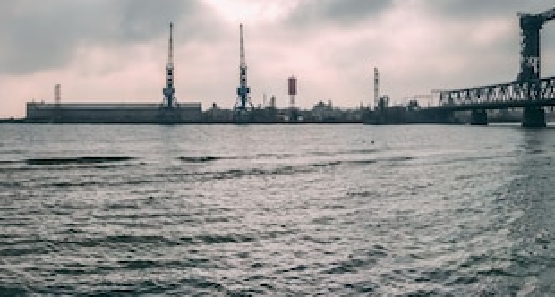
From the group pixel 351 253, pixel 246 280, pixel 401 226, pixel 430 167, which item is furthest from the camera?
pixel 430 167

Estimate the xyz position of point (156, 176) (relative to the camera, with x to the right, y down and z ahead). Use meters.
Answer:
(-10.47, 2.42, 49.09)

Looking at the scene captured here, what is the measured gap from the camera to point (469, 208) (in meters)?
29.8

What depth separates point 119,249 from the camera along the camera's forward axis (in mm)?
21539

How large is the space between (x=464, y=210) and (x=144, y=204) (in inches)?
718

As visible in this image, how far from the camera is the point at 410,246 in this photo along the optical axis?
840 inches

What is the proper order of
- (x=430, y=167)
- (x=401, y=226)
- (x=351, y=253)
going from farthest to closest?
(x=430, y=167) → (x=401, y=226) → (x=351, y=253)

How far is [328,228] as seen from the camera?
2550 cm

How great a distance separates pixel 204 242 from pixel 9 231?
9.04 m

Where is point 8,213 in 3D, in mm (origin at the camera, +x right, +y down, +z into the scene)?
(-13842, 3361, 29683)

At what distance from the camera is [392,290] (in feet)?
51.2

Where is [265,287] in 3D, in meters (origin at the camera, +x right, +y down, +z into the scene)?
(-0.30, 4.09, 16.33)

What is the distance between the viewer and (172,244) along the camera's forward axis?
22.3 m

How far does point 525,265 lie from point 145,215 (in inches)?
738

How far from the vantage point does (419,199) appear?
33.6 m

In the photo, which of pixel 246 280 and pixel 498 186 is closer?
pixel 246 280

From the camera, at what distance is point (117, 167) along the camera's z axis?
57329 mm

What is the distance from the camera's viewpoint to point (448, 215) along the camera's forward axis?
91.4ft

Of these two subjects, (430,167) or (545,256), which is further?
(430,167)

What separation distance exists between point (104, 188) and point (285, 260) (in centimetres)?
2393

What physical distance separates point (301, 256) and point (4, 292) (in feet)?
30.9

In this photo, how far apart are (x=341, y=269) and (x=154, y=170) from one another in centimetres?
3859

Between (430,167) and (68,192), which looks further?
(430,167)
